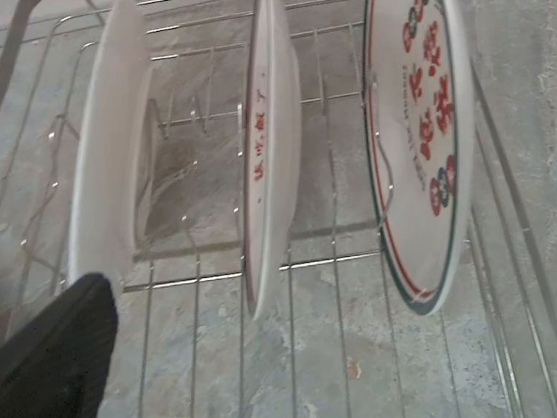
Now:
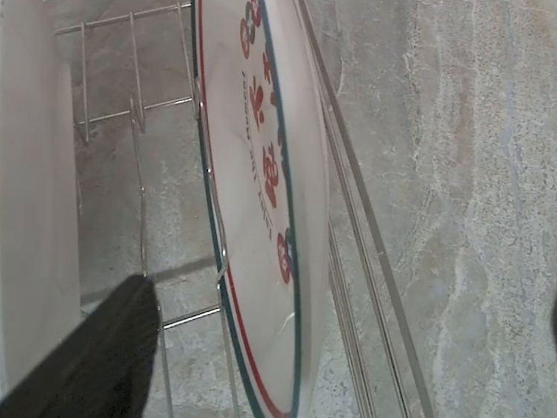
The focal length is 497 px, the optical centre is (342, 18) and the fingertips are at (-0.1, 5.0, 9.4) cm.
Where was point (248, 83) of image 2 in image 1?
[408, 72]
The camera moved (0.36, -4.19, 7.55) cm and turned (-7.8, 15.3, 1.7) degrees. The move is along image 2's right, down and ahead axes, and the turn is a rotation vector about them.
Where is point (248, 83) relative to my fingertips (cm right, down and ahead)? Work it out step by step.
In image 1: (408, 72)
Lens distortion: small
Corrected for the turn = (408, 72) rotated by (7.8, -15.3, -1.7) degrees = (275, 4)
Parallax in y = 4 − 83 = -79 px
Pixels from centre = 4 − 18 = -14 px
Depth = (focal length × move down − pixels from centre × move ahead) ÷ parallax = (497 × (-4.19) − (-14) × 7.55) ÷ (-79) = (-2082.43 − (-105.7)) ÷ (-79) = -1976.73 ÷ (-79) = 25.0 cm
Right of the camera ≈ -4.7 cm
Down from the camera ≈ 3.0 cm
Offset = (right, down, depth) − fingertips = (-4.7, 3.0, 25.0) − (-0.1, 5.0, 9.4) = (-4.6, -2.0, 15.6) cm
Between the fingers? no
